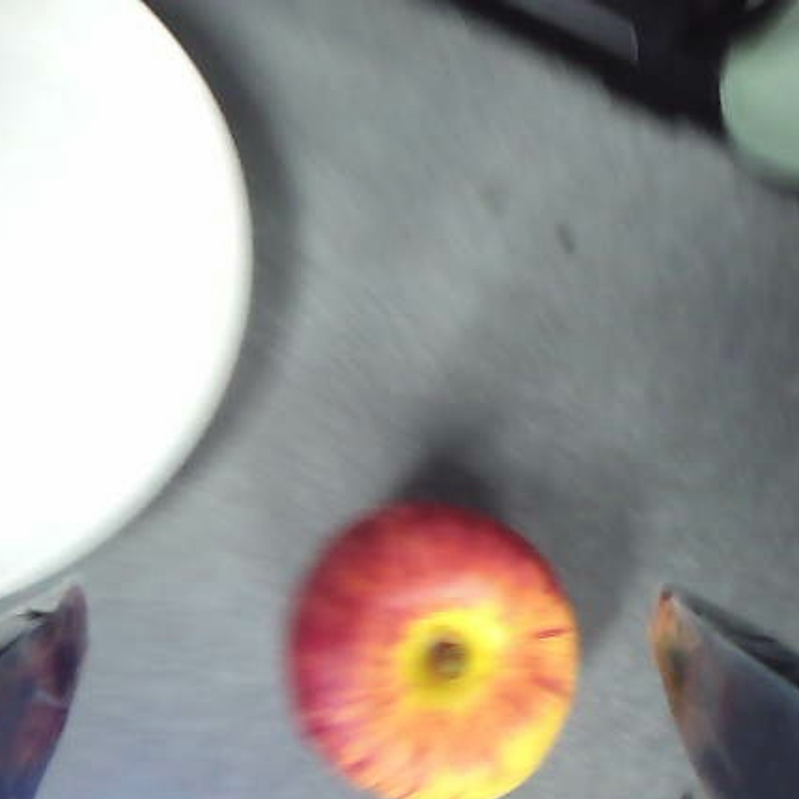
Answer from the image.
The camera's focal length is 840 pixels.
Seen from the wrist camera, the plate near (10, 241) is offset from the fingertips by 10.8 centimeters to the left.
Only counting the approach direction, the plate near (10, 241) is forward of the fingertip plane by 14.3 centimeters.
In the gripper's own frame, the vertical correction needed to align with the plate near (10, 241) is 3.8 centimeters up.
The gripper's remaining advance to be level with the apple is 4.0 centimeters.
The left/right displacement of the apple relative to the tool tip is 1.4 centimeters to the right.
